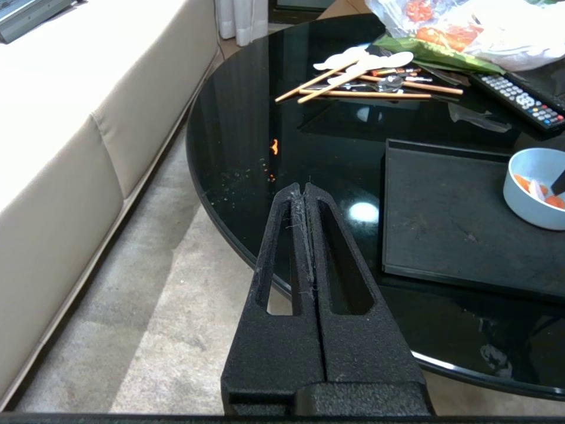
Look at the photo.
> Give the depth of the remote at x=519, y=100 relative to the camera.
70.7 centimeters
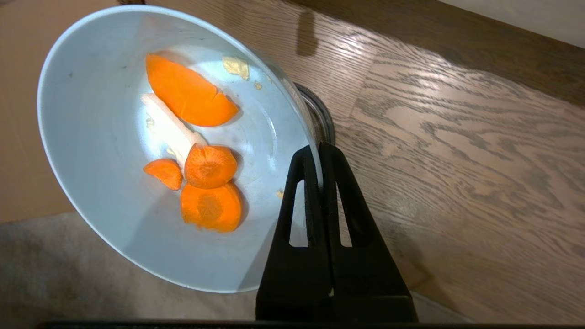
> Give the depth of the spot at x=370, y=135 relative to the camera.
56.0 centimeters
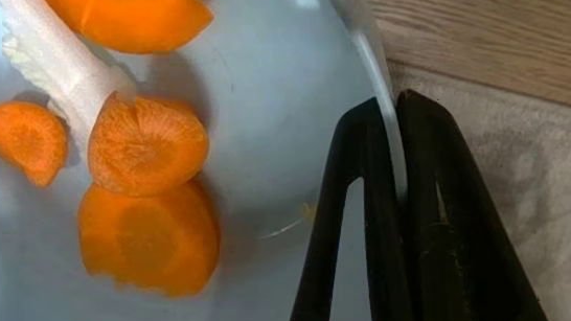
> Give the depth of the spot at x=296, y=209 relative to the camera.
15.1 centimeters
